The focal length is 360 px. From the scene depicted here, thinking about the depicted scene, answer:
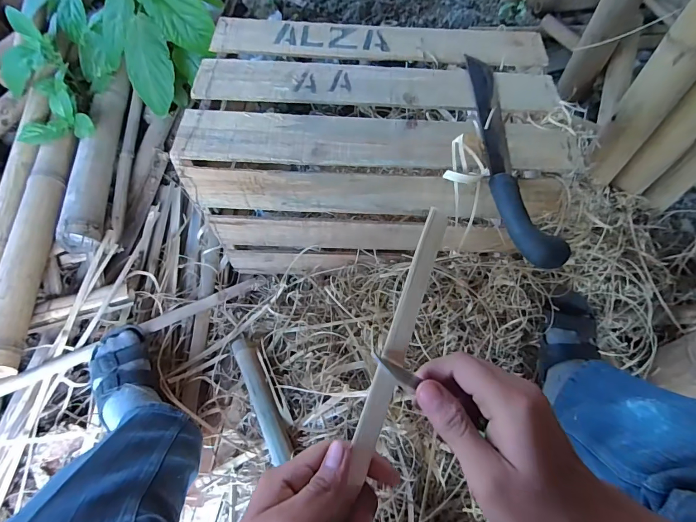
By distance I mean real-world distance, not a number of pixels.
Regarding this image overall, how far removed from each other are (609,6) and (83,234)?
1357mm

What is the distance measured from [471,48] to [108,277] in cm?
85.3

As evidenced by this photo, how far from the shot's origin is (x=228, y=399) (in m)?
0.71

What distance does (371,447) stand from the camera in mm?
233

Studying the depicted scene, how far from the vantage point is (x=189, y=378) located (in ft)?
2.34

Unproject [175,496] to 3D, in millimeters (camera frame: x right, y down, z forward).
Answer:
(-215, 293, 446)

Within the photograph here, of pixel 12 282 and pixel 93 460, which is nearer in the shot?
pixel 93 460

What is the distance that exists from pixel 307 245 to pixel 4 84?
0.90m

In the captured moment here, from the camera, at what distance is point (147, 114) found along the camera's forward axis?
1.01 meters

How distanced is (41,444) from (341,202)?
2.260 ft

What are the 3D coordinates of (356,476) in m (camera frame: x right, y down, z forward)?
(0.005, 0.137, 0.227)

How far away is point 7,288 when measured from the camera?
655mm

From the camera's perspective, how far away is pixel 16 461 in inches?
24.39

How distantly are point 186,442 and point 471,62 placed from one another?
76.6 centimetres

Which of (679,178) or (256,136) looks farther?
(679,178)

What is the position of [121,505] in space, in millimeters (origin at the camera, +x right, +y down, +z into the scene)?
(-213, 230, 337)

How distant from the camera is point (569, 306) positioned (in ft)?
2.12

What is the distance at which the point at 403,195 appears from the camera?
22.43 inches

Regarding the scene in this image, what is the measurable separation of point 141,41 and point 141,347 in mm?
689

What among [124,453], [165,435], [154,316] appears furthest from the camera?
[154,316]

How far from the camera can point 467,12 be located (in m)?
1.28

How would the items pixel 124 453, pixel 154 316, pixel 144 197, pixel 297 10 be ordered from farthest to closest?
pixel 297 10 > pixel 144 197 > pixel 154 316 > pixel 124 453

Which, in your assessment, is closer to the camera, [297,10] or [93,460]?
[93,460]
